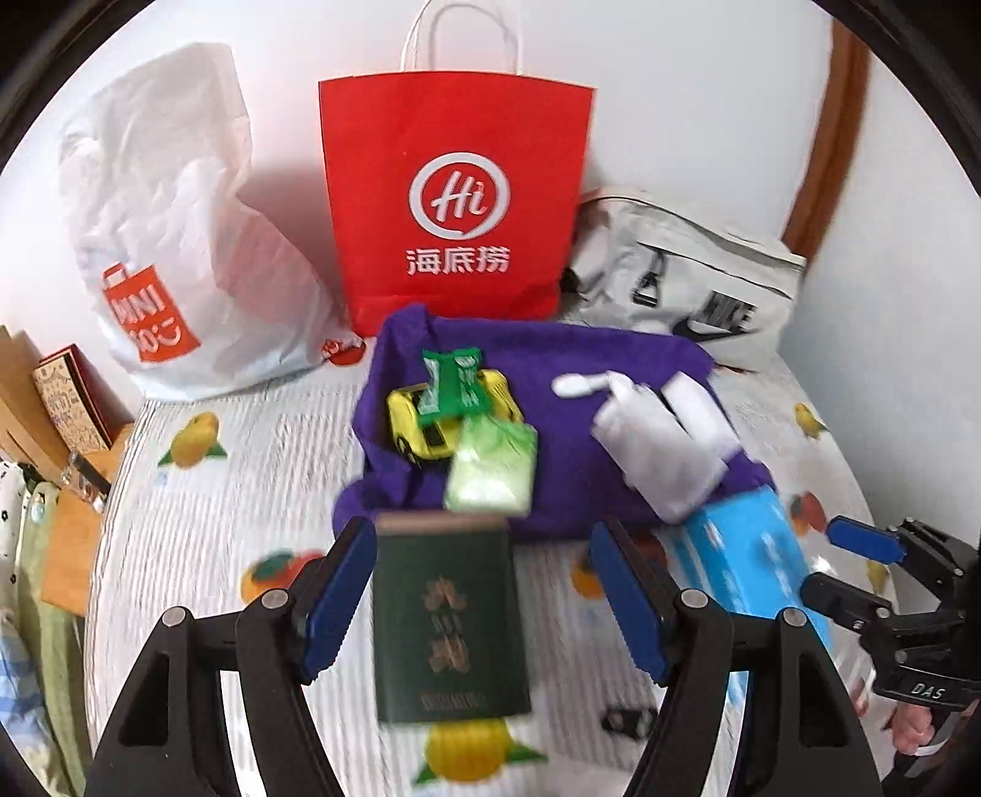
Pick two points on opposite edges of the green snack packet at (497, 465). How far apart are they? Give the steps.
Actual size: about 5.7 cm
Endpoints: (452, 461), (534, 469)
Apparent size = sqrt((534 - 452)^2 + (469 - 461)^2) = 82 px
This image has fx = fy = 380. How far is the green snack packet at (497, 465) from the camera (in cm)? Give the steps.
Depth = focal length * actual size / apparent size = 380 * 5.7 / 82 = 26.4 cm
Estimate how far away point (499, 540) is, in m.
0.20
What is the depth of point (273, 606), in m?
0.07
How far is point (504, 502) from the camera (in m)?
0.24
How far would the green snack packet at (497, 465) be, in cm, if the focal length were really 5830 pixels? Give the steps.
Depth = focal length * actual size / apparent size = 5830 * 5.7 / 82 = 405.3 cm
